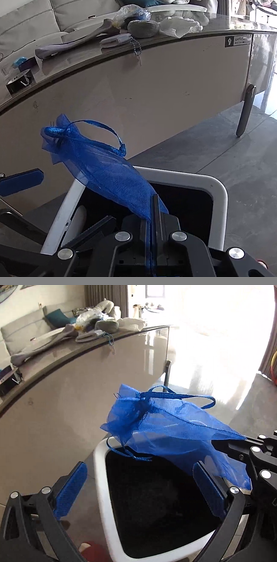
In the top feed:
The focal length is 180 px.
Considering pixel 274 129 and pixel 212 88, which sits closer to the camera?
pixel 212 88

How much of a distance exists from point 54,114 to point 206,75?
0.32m

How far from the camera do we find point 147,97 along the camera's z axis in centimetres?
33.4

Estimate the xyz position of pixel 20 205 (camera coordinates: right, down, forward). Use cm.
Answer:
(-26.6, 13.9, 31.9)

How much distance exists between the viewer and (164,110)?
375mm

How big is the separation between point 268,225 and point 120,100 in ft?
1.62

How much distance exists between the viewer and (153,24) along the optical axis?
26.9cm

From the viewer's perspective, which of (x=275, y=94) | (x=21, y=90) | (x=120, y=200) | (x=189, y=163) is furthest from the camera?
(x=275, y=94)

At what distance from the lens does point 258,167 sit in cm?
50.5

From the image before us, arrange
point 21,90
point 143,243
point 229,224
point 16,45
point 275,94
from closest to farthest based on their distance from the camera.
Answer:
point 143,243
point 21,90
point 229,224
point 275,94
point 16,45

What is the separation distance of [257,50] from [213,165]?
0.39 meters

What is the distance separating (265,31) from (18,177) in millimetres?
628

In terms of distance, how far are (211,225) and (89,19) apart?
5.514 ft

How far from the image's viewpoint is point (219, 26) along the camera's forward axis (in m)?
0.35

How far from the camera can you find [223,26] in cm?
34.4

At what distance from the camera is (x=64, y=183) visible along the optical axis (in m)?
0.35

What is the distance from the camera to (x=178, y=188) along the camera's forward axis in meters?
0.21

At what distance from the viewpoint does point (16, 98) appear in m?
0.21

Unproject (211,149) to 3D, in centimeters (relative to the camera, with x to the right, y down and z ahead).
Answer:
(25.6, 3.4, 60.0)

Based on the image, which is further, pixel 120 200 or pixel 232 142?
pixel 232 142

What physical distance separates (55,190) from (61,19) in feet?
6.22

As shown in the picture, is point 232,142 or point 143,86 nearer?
point 143,86

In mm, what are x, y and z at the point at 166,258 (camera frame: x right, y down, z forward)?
(11, 51, 64)
